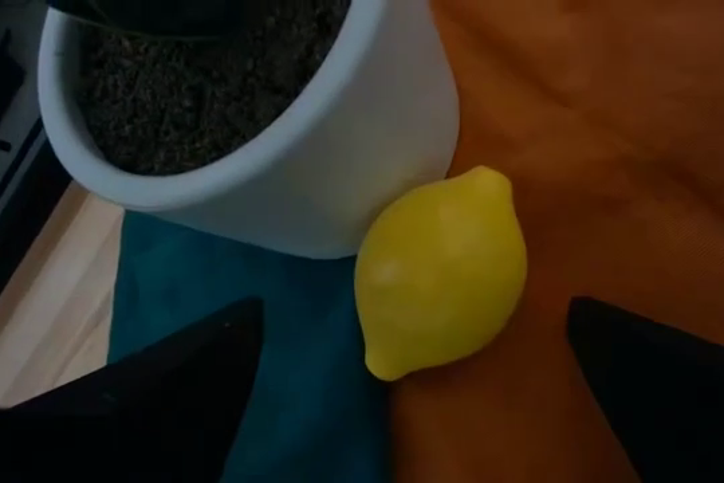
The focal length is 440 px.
> Say how far the yellow lemon @ (x=441, y=273) is from the teal cloth @ (x=309, y=350). In inches, please. Number only.
2.4
> How much jaw opening does the yellow lemon @ (x=441, y=273) require? In inches, please. Number only.
1.8
> Work out which of the orange cloth @ (x=618, y=160) and the teal cloth @ (x=309, y=350) is closer to the camera.
orange cloth
